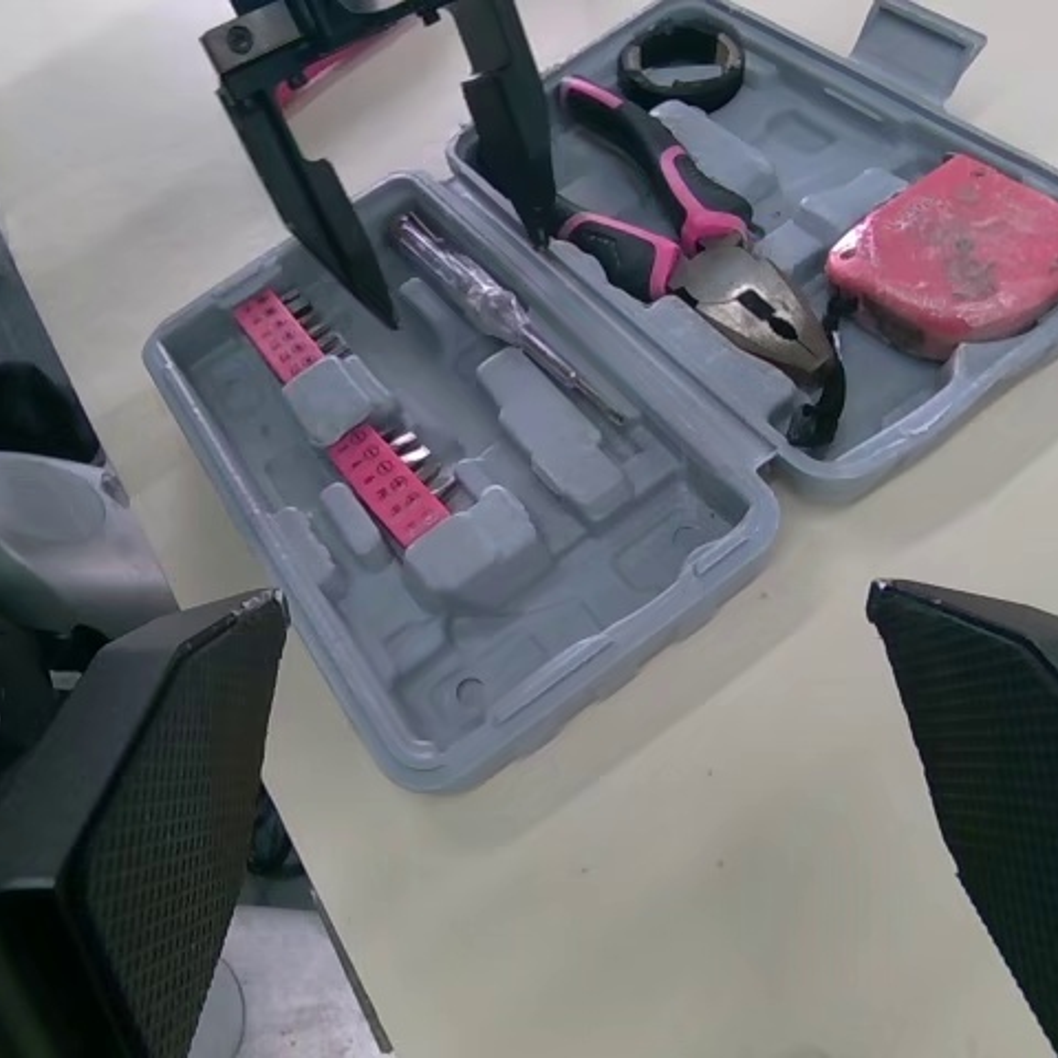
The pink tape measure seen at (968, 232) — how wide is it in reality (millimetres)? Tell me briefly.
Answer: The pink tape measure seen at (968, 232) measures 57 millimetres across.
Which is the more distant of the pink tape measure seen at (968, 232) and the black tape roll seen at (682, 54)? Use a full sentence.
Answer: Of the pink tape measure seen at (968, 232) and the black tape roll seen at (682, 54), the camera is farther from the black tape roll.
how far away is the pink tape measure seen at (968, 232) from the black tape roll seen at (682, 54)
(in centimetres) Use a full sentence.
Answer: Measured in 3D, the distance from the black tape roll seen at (682, 54) to the pink tape measure seen at (968, 232) is 14.4 centimetres.
